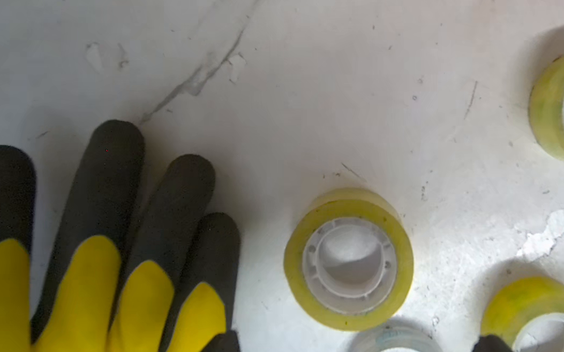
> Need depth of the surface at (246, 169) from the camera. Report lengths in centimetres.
15.5
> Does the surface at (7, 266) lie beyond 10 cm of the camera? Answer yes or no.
Yes.
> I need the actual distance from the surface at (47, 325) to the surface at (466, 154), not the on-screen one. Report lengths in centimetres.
16.7
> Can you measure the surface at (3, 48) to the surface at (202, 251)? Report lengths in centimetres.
11.0
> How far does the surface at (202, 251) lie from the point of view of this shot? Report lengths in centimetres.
14.4
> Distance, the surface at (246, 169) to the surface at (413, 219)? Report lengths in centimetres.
7.2
